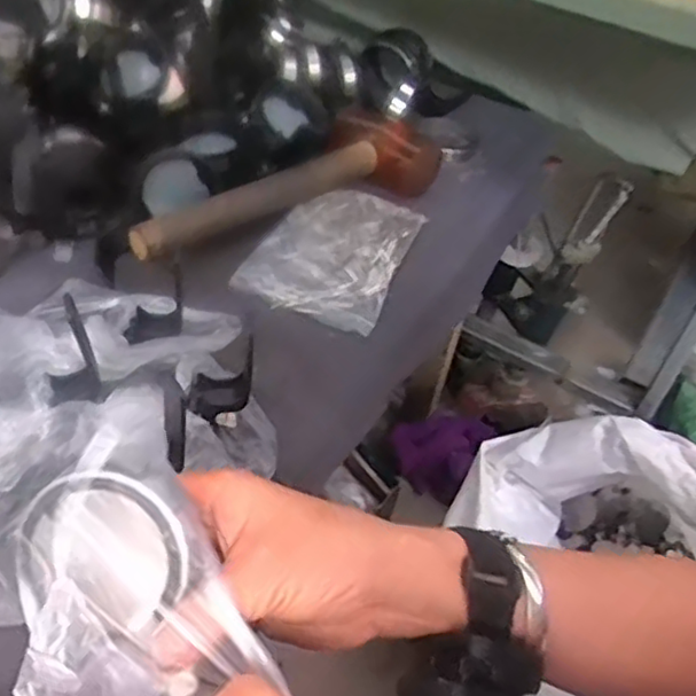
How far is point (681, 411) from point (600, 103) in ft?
1.658

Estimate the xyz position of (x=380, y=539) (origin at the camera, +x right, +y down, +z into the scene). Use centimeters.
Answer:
(1.3, 7.9, 31.1)

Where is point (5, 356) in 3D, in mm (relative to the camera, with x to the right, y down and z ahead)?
(-213, 5, 448)

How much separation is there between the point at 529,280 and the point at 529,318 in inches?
2.44

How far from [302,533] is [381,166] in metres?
0.435

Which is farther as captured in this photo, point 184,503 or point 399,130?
point 399,130

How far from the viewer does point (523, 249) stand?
1085mm

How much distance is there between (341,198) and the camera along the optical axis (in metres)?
0.637

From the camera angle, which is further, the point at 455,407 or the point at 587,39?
the point at 455,407

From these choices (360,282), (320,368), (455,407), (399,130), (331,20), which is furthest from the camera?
(455,407)

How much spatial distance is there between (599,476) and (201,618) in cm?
58.9

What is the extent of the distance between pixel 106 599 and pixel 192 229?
32.2cm

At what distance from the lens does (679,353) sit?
118.5cm

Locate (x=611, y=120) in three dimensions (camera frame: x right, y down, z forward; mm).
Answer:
(276, -239, 805)

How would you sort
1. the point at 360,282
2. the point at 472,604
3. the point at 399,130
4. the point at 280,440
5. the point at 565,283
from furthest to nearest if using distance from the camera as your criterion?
the point at 565,283 → the point at 399,130 → the point at 360,282 → the point at 280,440 → the point at 472,604

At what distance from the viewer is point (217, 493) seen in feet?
1.043

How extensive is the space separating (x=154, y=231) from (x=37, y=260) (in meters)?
0.104

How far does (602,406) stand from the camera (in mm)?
1055

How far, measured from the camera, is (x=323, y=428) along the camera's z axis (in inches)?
19.14

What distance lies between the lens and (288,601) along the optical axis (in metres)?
0.293

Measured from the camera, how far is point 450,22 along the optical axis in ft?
2.532

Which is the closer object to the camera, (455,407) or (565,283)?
(565,283)

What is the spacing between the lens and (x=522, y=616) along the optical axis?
327 millimetres
